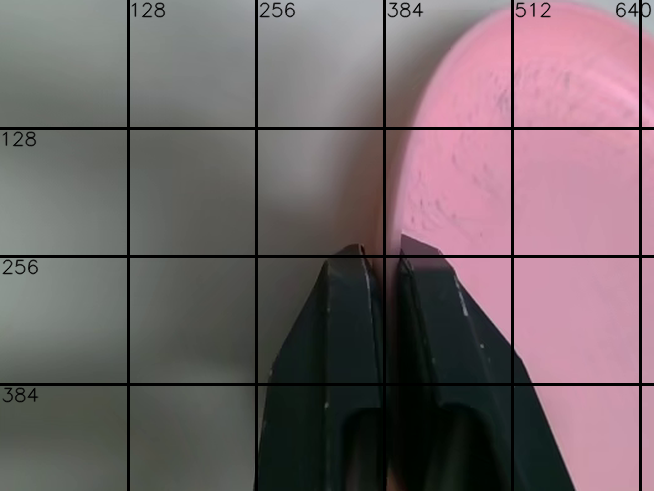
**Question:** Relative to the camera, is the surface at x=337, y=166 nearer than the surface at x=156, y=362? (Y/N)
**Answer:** N

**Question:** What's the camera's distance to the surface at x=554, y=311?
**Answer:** The camera is 13 cm from the surface at x=554, y=311.

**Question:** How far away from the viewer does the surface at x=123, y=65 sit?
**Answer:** The depth is 10 cm.

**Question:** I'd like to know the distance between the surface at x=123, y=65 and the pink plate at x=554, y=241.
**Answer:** 12 cm

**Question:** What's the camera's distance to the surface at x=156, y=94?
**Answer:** That's 10 cm.

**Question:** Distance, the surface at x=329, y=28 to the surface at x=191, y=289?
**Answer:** ~7 cm

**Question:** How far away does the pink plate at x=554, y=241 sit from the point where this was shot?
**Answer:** 14 cm, roughly.

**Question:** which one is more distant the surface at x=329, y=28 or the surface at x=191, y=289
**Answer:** That would be the surface at x=329, y=28.

